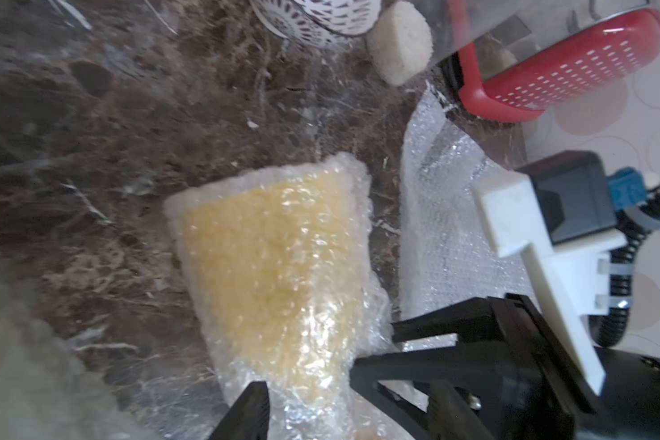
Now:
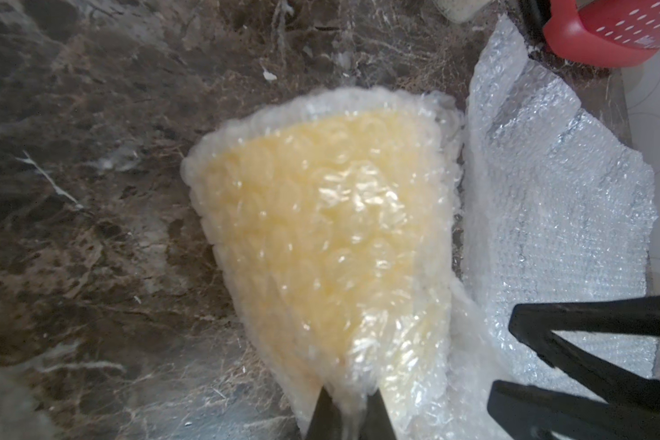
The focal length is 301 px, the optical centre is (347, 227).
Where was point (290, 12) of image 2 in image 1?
[268, 77]
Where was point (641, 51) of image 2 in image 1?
[530, 112]
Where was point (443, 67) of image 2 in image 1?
[384, 119]
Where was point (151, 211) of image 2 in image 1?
[161, 226]
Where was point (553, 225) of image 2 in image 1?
[469, 242]
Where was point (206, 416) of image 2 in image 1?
[200, 389]
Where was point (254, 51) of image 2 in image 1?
[241, 106]
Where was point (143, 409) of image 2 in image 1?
[152, 382]
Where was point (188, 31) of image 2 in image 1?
[192, 90]
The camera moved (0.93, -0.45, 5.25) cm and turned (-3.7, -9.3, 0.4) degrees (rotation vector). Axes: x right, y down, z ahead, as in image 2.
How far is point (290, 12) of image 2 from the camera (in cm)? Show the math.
Same point in image 1: (268, 77)
Lens distortion: small, but non-square pixels can throw off triangulation
Depth: about 17.1 cm
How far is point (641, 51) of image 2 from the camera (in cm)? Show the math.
Same point in image 1: (530, 112)
Lens distortion: small, but non-square pixels can throw off triangulation
Depth: about 36.8 cm
